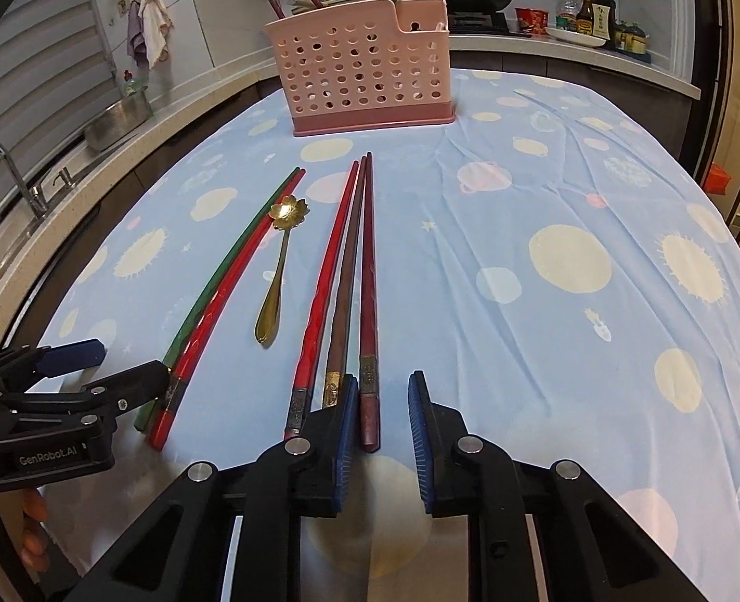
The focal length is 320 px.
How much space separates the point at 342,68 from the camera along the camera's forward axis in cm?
26.5

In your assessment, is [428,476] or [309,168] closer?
[428,476]

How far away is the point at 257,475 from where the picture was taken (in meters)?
0.065

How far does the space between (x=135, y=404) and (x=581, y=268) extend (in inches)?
9.34

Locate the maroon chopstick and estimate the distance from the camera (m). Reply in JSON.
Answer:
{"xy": [368, 320], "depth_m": 0.149}

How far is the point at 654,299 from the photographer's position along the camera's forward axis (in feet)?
0.409

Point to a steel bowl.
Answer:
(118, 122)

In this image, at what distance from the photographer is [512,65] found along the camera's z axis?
59.1cm

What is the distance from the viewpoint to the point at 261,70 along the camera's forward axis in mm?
708

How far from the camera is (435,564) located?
80mm

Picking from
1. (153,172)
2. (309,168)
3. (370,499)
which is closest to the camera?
(370,499)

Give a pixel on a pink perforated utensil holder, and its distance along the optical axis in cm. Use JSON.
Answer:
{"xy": [362, 65], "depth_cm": 25.8}

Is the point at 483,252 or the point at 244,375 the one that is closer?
the point at 244,375

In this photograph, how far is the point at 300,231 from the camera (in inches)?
8.13

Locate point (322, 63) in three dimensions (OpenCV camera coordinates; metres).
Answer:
(-0.051, -0.241, 0.261)

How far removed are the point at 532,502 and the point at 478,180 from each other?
209 mm

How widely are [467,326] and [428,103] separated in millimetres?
262

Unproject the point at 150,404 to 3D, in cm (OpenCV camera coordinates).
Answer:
(-11.7, 5.4, 13.5)

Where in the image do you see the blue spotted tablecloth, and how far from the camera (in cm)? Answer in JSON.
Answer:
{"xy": [565, 294], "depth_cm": 14.0}

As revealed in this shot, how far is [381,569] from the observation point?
0.082 metres

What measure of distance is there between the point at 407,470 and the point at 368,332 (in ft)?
0.206
